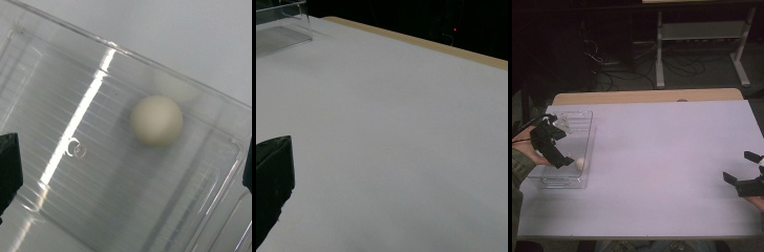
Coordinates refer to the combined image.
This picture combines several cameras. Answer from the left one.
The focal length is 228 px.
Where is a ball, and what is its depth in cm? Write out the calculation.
Location: (157, 120)
Edge pixels: (130, 120), (182, 120)
Size in pixels = 182 - 130 = 52 px
Actual size: about 4.0 cm
Depth = focal length * actual size / size in pixels = 228 * 4.0 / 52 = 17.5 cm
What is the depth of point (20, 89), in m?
0.232
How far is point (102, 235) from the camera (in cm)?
20.6
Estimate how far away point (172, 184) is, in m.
0.196
